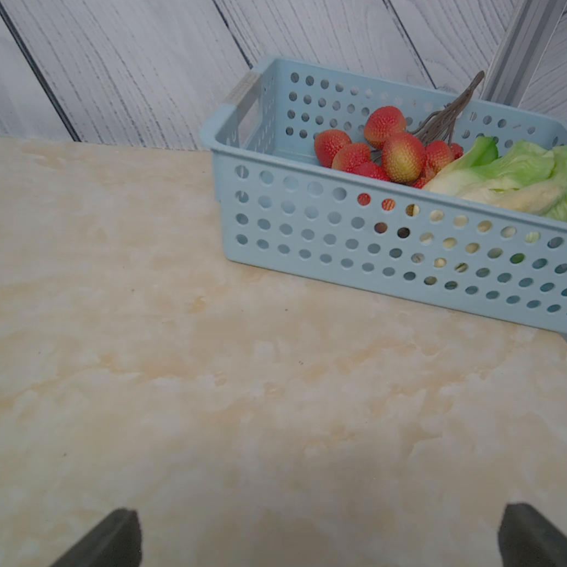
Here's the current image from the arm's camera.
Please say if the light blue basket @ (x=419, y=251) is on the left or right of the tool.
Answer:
right
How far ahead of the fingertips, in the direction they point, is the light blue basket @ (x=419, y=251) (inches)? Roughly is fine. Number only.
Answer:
6
